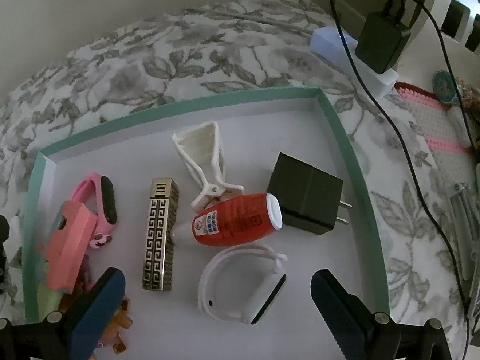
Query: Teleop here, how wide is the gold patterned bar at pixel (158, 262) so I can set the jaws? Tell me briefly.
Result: The width of the gold patterned bar at pixel (158, 262) is 1.7 cm.
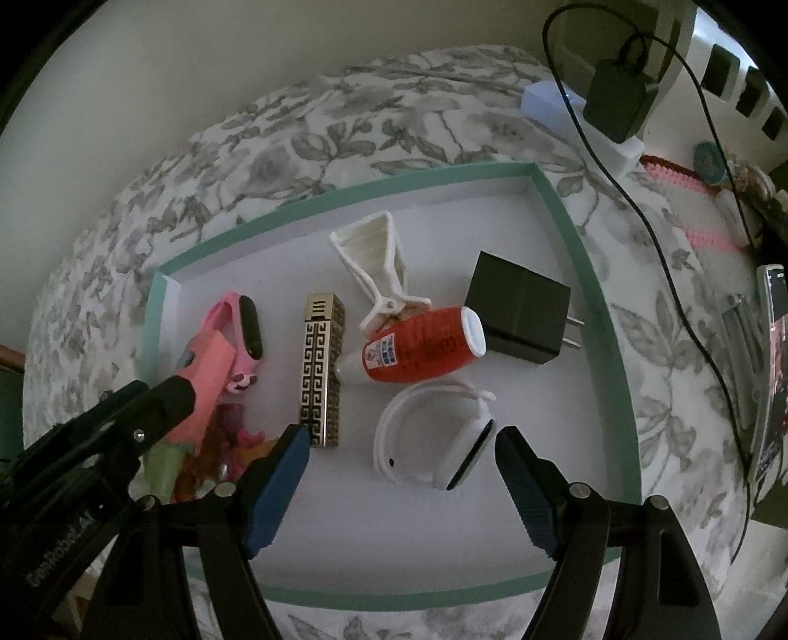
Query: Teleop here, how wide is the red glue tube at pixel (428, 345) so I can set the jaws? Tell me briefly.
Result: The width of the red glue tube at pixel (428, 345) is 2.6 cm.
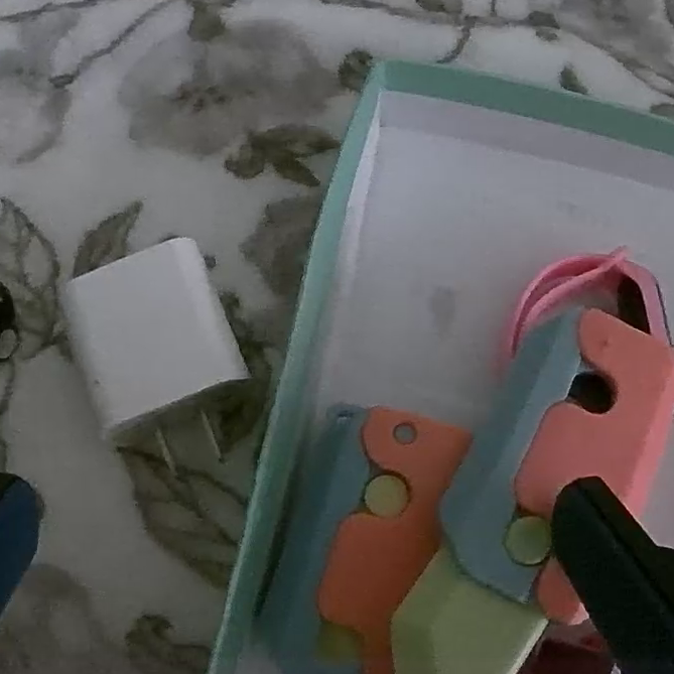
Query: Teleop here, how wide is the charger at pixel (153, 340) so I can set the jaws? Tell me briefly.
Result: The width of the charger at pixel (153, 340) is 3.9 cm.
